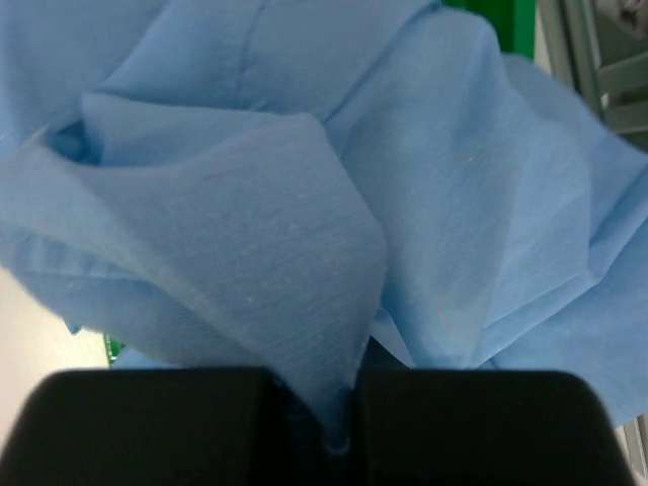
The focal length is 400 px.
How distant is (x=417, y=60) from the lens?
14.5cm

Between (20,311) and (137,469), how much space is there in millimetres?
330

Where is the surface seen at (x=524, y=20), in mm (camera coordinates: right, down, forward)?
(101, -116, 201)

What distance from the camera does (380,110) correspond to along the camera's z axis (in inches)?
5.64

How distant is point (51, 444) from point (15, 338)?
334mm

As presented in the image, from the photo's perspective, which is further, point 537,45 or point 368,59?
point 537,45

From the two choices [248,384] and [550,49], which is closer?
[248,384]

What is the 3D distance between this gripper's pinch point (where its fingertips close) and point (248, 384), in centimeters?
11.6

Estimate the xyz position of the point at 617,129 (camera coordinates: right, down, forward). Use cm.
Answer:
(16.4, -6.7, 22.2)

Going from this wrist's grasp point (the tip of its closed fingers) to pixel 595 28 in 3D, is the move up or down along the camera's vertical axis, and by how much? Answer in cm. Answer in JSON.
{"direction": "up", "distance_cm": 14.5}

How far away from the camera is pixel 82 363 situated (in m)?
0.291

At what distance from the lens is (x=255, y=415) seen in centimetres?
3.3

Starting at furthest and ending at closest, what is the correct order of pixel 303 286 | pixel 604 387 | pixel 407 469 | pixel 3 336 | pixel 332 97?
pixel 3 336 > pixel 604 387 > pixel 332 97 > pixel 303 286 > pixel 407 469

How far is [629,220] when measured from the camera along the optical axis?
18.3 cm

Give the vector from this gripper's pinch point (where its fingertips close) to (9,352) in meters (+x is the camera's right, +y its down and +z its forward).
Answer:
(-0.233, 0.058, 0.139)

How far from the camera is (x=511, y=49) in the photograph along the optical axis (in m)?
0.204

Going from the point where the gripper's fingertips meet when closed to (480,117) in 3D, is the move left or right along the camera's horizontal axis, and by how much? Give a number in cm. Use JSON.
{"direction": "right", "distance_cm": 5.9}

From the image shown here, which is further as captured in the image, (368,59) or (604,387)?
(604,387)

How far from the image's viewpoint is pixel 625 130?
8.59 inches

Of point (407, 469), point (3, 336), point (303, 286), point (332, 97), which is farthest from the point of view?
point (3, 336)

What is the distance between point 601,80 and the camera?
224 millimetres

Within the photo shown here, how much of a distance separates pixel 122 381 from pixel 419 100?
13.8 cm

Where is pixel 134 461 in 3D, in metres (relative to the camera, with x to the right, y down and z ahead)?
(-0.015, 0.016, 0.029)

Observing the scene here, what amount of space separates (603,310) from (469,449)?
0.194 meters

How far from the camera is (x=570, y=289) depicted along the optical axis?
177mm

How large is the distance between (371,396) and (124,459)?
20 mm

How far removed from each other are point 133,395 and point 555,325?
0.196m
